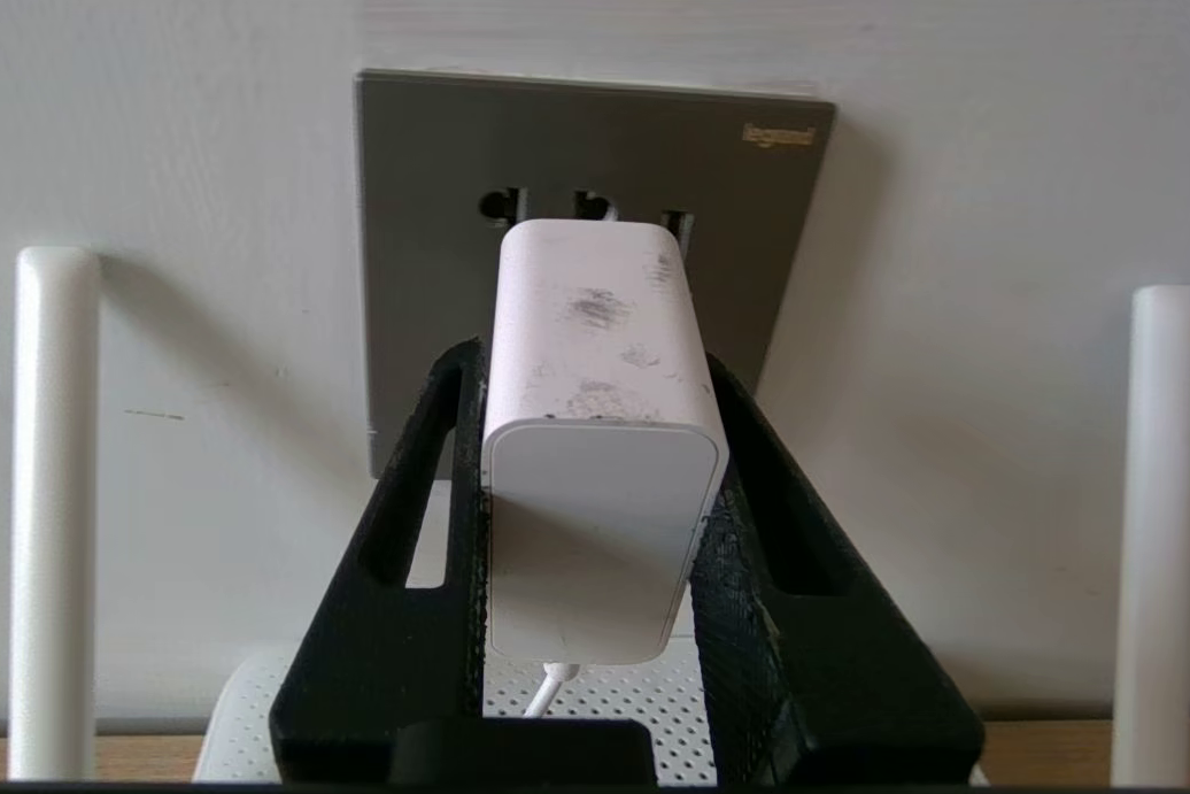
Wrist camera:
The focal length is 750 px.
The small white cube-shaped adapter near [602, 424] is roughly 3.0 cm across.
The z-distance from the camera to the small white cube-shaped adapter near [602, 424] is 9.2 cm.
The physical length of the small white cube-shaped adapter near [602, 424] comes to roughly 7.2 cm.
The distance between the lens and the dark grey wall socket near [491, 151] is 13.6 cm.
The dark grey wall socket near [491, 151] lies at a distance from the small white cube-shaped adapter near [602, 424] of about 6.7 cm.
